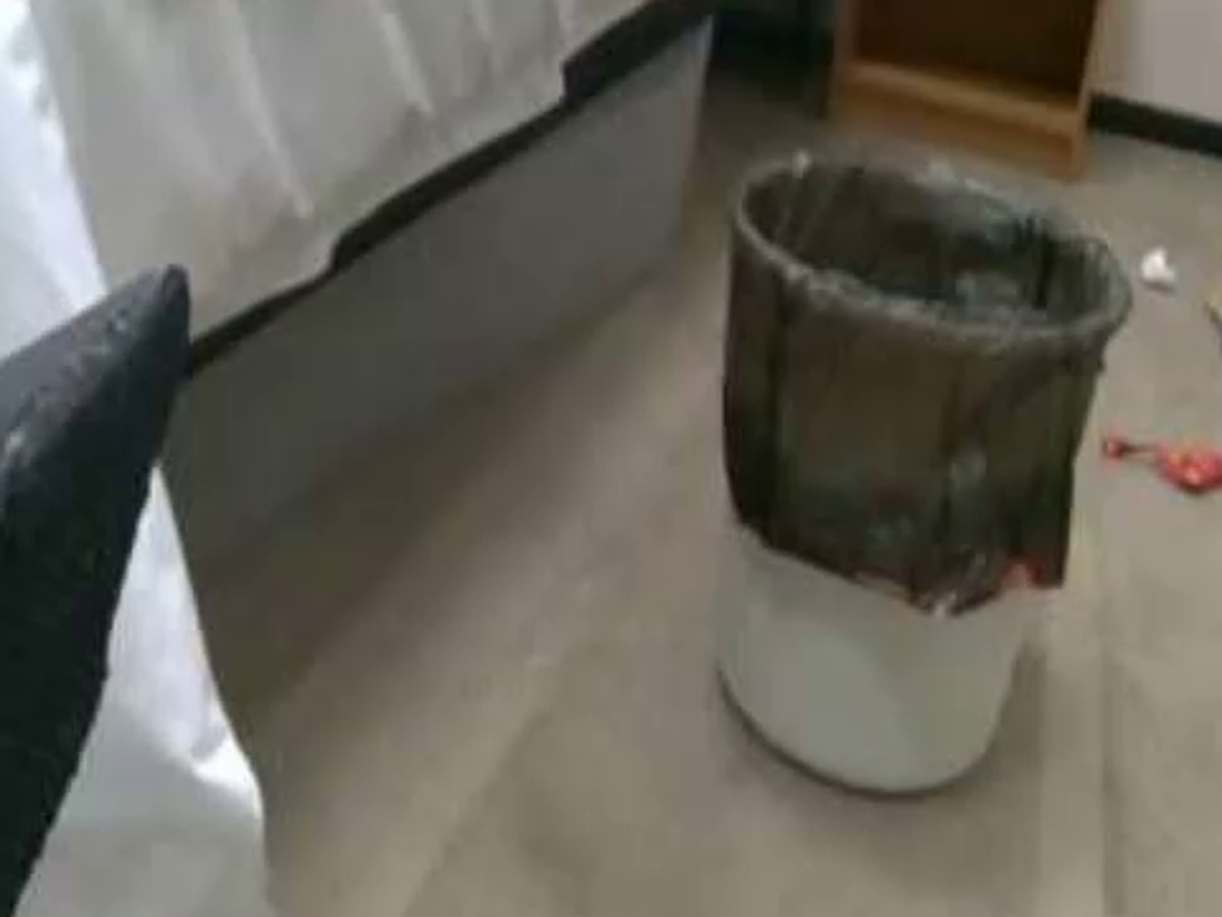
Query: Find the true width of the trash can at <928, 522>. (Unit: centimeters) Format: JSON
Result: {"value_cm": 20.1}
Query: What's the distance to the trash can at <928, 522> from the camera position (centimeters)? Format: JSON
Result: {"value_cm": 70.6}
